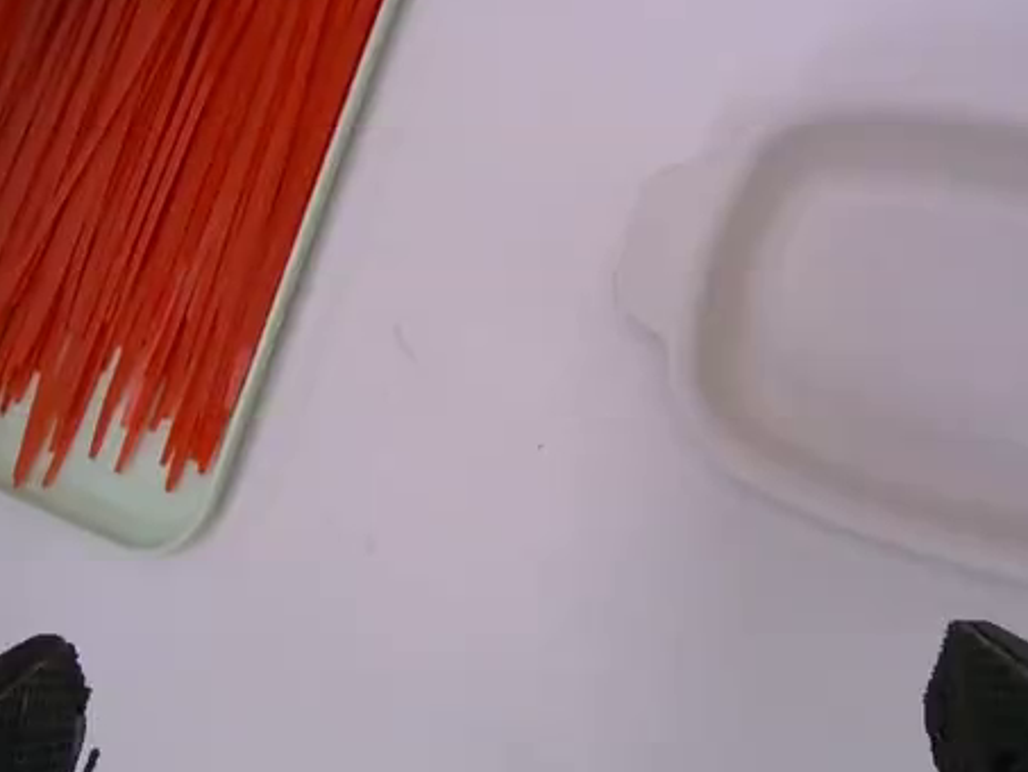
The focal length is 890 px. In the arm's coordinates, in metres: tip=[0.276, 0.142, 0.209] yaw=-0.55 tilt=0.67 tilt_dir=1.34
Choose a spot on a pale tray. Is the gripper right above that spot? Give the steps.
Pale tray: at (114, 507)
Where the gripper would land: (674, 561)
Offset right in the picture ≈ -0.239 m
Offset up in the picture ≈ 0.021 m
Picture right, in the arm's axes = (cos(yaw), sin(yaw)) = (cos(-0.55), sin(-0.55)) = (0.853, -0.523)
Picture up, in the arm's axes = (-sin(yaw), cos(yaw)) = (0.523, 0.853)
Move = offset right · picture right + offset up · picture up = -0.239 · (0.853, -0.523) + 0.021 · (0.523, 0.853) = (-0.193, 0.143) m
Goal = tip + move = (0.276, 0.142) + (-0.193, 0.143) = (0.083, 0.285) m
Distance to move = √((-0.193)² + 0.143²) = 0.240 m
Lined up (within 0.02 m)? 0.240 ≥ 0.02, so no
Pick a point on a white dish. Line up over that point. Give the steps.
White dish: at (672, 264)
Where the gripper would land: (674, 561)
Offset right in the picture ≈ 0.006 m
Offset up in the picture ≈ 0.101 m
Picture right, in the arm's axes = (cos(yaw), sin(yaw)) = (cos(-0.55), sin(-0.55)) = (0.853, -0.523)
Picture up, in the arm's axes = (-sin(yaw), cos(yaw)) = (0.523, 0.853)
Move = offset right · picture right + offset up · picture up = 0.006 · (0.853, -0.523) + 0.101 · (0.523, 0.853) = (0.058, 0.083) m
Goal = tip + move = (0.276, 0.142) + (0.058, 0.083) = (0.334, 0.225) m
Distance to move = √(0.058² + 0.083²) = 0.101 m
Lined up already (within 0.02 m)? 0.101 ≥ 0.02, so no
